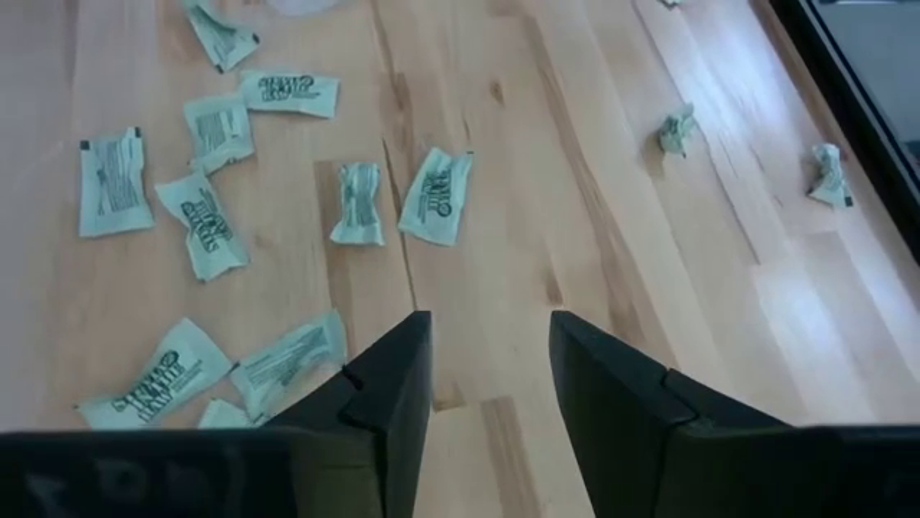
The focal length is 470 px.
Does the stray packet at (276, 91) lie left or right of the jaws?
left
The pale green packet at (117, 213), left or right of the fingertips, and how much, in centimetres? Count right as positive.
-19.3
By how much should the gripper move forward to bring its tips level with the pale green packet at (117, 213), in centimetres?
14.3
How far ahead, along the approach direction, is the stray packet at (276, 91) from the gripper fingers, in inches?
8.3
